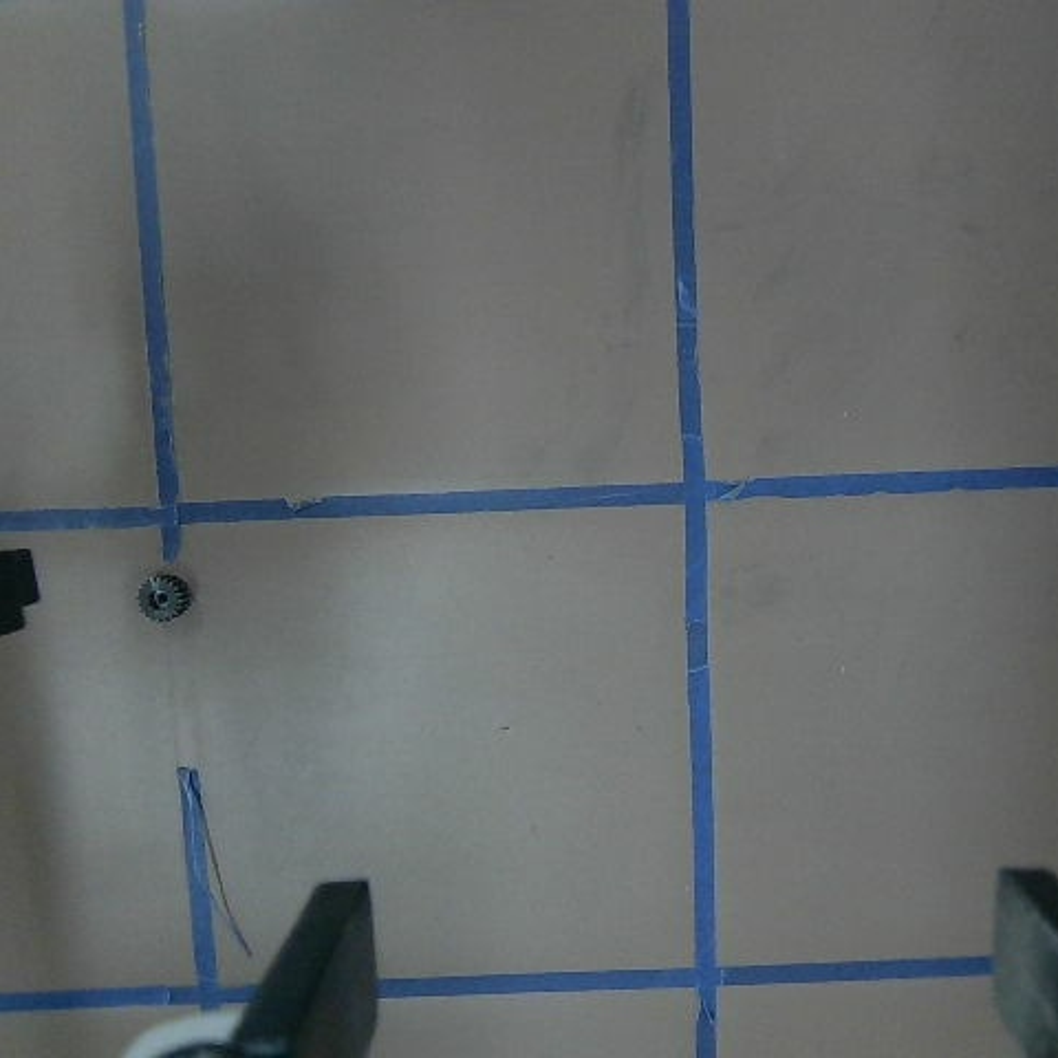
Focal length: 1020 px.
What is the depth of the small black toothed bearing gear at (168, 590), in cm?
49.0
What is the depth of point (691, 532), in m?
0.483
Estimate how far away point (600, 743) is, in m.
0.495
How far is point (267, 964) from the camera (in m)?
0.505
